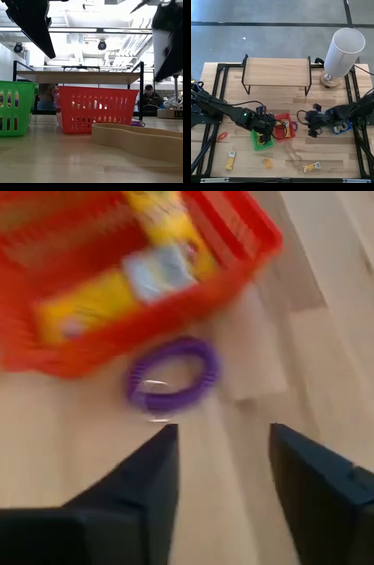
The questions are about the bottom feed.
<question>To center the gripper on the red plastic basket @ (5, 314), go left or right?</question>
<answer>left</answer>
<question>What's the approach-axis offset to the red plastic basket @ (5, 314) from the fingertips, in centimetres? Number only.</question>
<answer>7.9</answer>
